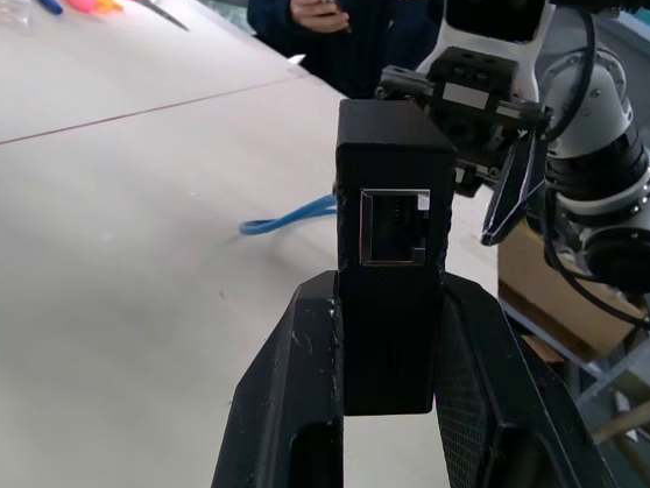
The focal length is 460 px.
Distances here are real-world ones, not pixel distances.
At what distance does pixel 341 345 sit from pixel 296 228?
0.306 m

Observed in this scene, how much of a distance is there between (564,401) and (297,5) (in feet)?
2.816

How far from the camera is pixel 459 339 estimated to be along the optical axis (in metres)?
0.074

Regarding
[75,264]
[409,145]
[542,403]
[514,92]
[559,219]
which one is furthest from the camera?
[559,219]

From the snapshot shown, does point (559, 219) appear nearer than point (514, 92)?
No

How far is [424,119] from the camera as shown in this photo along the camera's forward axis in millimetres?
101

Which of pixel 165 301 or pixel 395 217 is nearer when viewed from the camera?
pixel 395 217

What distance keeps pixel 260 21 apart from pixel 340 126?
86.7cm

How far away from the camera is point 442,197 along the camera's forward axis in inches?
3.31

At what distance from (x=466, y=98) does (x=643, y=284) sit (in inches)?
8.73

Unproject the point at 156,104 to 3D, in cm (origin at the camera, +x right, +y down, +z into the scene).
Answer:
(-15.6, -13.0, 43.2)

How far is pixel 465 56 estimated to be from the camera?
0.192 m

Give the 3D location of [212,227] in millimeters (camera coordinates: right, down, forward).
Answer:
(-80, -11, 331)

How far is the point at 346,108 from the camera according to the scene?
108mm

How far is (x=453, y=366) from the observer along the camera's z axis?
0.077 metres

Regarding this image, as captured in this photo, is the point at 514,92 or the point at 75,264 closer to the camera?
the point at 514,92

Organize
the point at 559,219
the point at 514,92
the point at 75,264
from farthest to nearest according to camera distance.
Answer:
the point at 559,219
the point at 75,264
the point at 514,92

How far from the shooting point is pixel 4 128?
31.2cm

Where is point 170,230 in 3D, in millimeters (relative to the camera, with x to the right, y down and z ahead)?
(-102, -9, 308)

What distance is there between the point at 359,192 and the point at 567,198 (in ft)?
0.915

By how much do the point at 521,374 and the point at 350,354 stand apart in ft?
0.110

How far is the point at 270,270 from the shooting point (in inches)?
12.70

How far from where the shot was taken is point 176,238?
304mm
